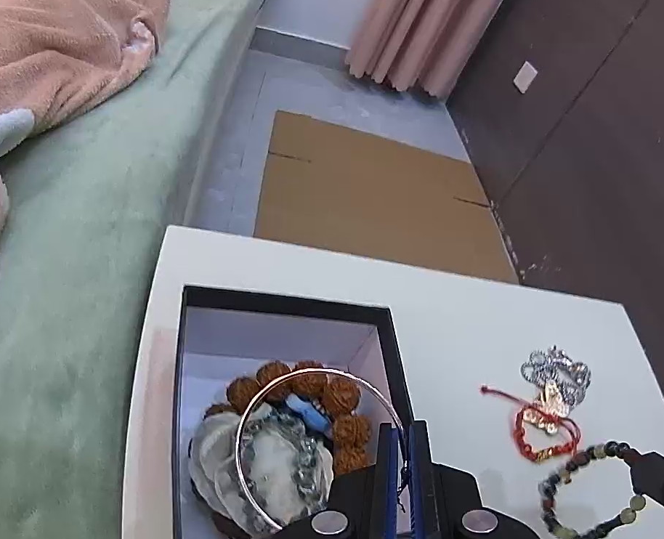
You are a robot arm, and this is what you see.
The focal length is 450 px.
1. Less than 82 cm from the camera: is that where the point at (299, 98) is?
no
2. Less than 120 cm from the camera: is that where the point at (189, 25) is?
yes
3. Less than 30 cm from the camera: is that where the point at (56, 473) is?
yes
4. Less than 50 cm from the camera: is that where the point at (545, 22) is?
no
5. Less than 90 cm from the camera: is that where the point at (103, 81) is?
yes
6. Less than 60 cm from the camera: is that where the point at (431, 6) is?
no
